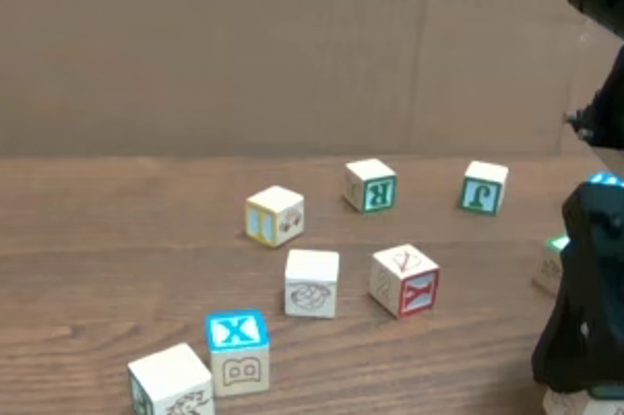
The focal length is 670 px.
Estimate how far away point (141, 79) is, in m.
0.59
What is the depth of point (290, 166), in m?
0.60
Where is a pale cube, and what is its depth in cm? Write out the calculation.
Pixel: (310, 265)
Edges: (308, 317), (313, 251)
Size in pixels = √((313 - 308)² + (317 - 251)²) = 66 px
True size ≈ 4.0 cm
Depth = focal length · true size / size in pixels = 670 · 4.0 / 66 = 40.6 cm
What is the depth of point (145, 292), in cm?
42.6
